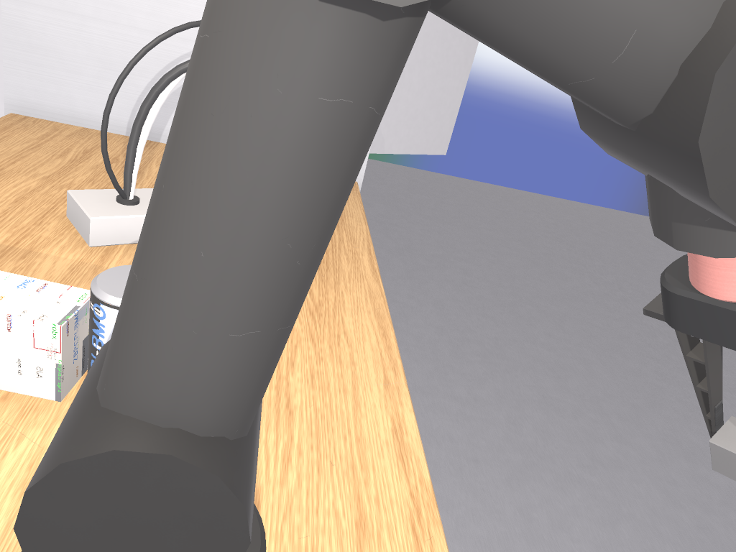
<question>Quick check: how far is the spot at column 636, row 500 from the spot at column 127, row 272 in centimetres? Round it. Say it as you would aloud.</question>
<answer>one hundred eighty-one centimetres</answer>
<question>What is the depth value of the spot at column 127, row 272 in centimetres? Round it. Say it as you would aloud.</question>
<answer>forty-seven centimetres</answer>
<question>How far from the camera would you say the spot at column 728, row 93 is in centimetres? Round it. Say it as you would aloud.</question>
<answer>twenty-one centimetres</answer>
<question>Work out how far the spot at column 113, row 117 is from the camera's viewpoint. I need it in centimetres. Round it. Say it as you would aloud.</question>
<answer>one hundred eighteen centimetres</answer>
